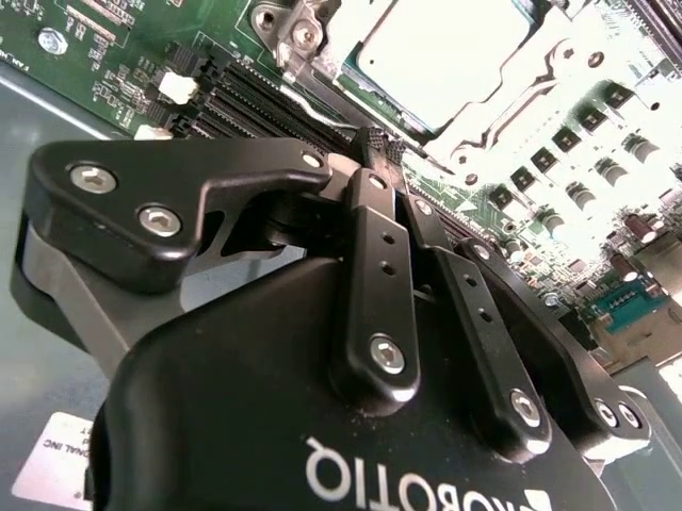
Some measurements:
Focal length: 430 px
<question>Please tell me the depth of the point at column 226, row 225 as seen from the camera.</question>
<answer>10.3 cm</answer>
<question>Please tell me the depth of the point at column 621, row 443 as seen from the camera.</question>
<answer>8.9 cm</answer>
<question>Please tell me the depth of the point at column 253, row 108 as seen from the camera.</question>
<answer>14.6 cm</answer>
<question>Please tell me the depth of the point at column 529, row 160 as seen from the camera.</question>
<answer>16.4 cm</answer>
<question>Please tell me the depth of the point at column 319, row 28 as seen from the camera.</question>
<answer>12.8 cm</answer>
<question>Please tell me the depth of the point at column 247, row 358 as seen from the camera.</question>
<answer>6.6 cm</answer>
